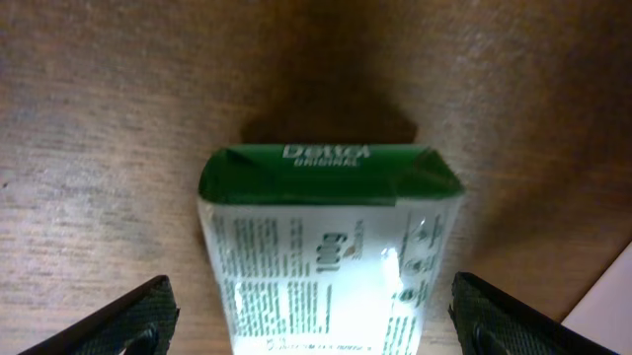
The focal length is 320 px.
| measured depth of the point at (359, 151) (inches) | 3.0 |
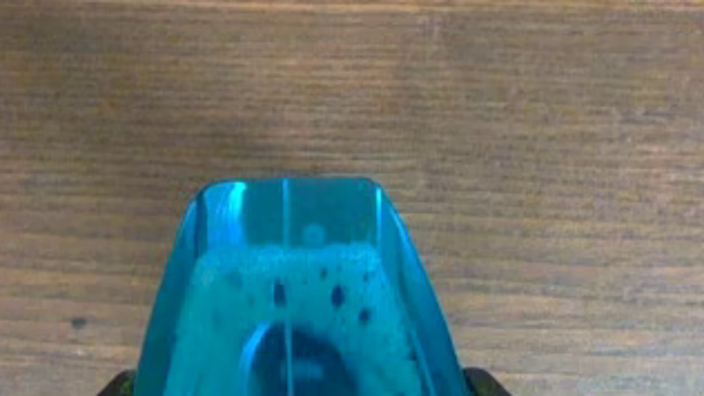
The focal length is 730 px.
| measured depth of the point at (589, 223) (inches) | 8.3 |
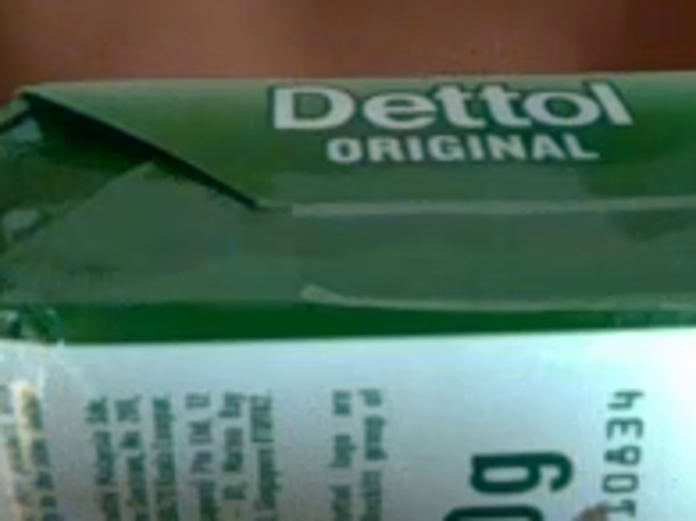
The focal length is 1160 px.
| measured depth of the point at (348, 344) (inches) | 2.1 |
